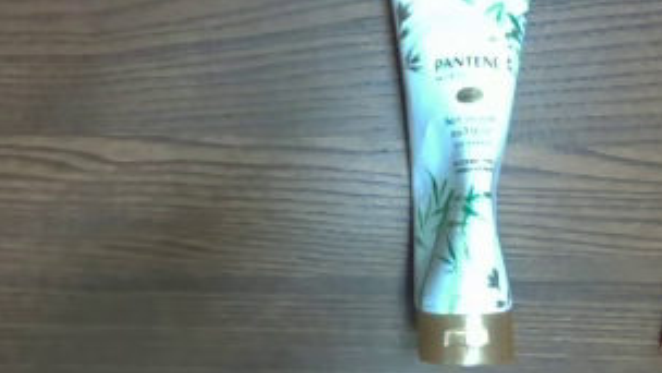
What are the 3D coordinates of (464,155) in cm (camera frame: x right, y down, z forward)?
(6.4, -1.4, 34.1)

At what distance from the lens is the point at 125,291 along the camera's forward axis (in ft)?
1.229

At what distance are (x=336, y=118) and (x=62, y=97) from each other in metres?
0.141

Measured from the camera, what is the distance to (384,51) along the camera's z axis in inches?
14.89

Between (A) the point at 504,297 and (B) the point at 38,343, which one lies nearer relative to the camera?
(A) the point at 504,297

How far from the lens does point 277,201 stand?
1.234 ft

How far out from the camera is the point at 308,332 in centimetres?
37.6

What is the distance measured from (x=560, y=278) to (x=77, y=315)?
0.260 metres

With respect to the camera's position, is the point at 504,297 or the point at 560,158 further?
the point at 560,158

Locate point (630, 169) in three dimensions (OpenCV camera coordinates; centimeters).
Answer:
(16.3, -0.9, 38.0)

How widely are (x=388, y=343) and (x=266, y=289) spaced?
0.072m

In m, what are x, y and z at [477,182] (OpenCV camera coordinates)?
(0.070, -0.002, 0.338)

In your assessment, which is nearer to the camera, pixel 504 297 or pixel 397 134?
pixel 504 297

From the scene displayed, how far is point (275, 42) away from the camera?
1.237ft

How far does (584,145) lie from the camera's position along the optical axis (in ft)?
1.246

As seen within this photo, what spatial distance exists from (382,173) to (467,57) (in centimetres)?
7.4

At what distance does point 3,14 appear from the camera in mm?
374

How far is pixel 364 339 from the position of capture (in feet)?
1.236

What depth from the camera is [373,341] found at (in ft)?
1.236

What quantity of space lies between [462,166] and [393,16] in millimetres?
92

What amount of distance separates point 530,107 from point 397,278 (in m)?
0.115
